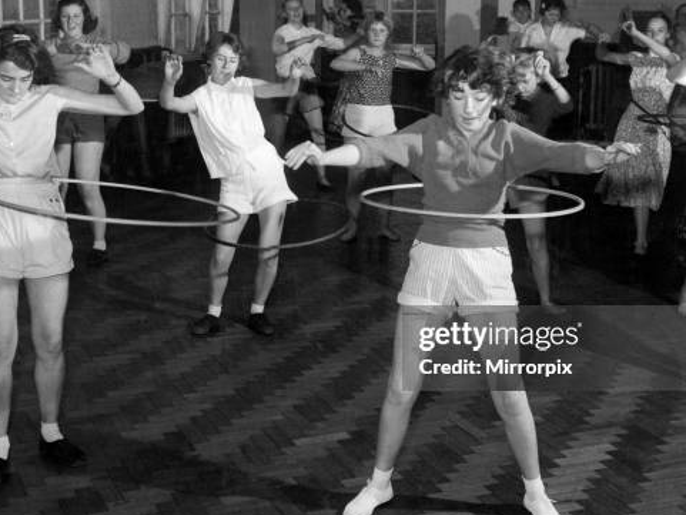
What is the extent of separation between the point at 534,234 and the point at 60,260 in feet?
9.49

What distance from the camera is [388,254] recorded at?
8.37m

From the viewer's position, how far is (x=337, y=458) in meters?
4.89

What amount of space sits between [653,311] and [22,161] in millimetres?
4012

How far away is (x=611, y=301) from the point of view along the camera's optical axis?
731cm

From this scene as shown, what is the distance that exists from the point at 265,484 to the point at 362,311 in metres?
2.46

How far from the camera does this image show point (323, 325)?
22.1ft

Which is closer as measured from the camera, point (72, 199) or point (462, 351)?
point (462, 351)

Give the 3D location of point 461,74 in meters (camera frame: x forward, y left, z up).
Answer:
(3.96, -0.38, 0.58)

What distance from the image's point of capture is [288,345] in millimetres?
6381

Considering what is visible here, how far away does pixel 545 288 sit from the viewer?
6927 mm

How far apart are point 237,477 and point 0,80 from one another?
5.60ft

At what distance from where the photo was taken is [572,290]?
7.54 m

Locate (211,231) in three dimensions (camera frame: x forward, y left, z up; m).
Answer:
(6.79, 0.72, 0.14)

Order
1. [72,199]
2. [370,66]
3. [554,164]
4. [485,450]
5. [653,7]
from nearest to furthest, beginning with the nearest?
[554,164]
[485,450]
[370,66]
[72,199]
[653,7]

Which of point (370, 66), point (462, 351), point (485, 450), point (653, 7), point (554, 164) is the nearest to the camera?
point (554, 164)

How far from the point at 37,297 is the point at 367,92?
4032mm

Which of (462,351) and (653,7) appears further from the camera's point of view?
(653,7)

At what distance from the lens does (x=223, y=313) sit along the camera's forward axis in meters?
6.94

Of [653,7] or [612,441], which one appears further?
[653,7]

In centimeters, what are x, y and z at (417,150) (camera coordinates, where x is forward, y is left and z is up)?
(414, -25, 36)

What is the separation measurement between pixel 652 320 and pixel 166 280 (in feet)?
9.55

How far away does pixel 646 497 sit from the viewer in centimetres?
457
